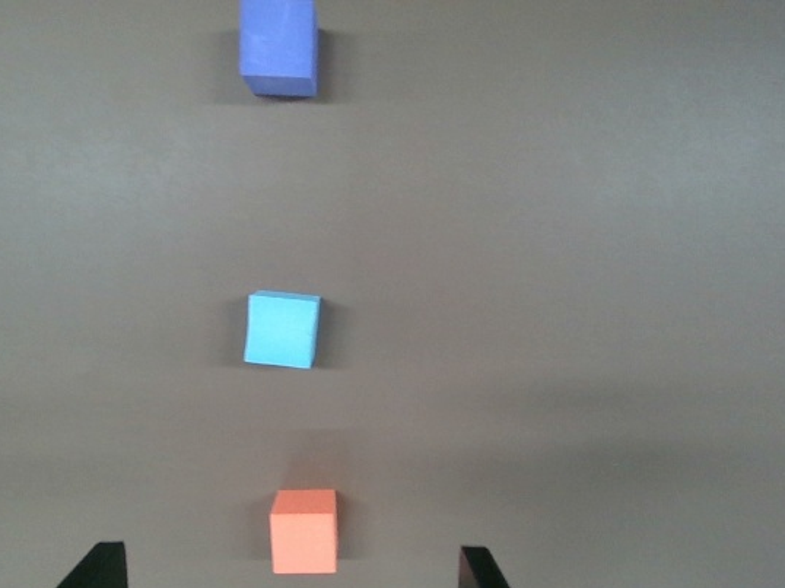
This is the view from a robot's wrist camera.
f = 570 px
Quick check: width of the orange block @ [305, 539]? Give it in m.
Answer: Something like 0.063 m.
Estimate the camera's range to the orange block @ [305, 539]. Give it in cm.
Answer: 54.3 cm, roughly.
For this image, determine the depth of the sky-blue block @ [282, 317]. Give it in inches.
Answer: Roughly 20.0 in from the viewpoint.
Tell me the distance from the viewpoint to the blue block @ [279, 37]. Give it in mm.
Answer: Around 462 mm.
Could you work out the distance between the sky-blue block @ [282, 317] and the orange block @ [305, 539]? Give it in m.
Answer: Approximately 0.215 m.
